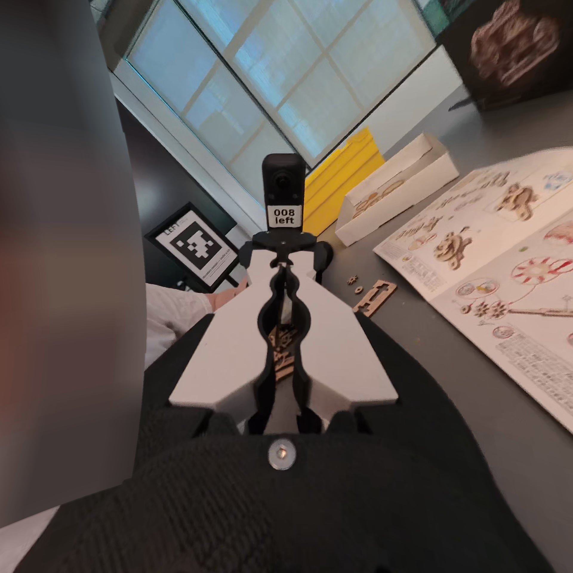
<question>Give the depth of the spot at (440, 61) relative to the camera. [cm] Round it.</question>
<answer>Its depth is about 224 cm.</answer>
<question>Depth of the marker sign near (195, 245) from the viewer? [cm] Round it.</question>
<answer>The depth is 96 cm.</answer>
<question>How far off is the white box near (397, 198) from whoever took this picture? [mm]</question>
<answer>It's about 329 mm away.</answer>
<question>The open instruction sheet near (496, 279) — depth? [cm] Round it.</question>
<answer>The depth is 16 cm.</answer>
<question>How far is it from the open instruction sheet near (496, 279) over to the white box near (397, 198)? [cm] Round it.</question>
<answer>It's about 20 cm.</answer>
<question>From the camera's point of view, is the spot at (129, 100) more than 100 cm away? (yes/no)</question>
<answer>Yes</answer>
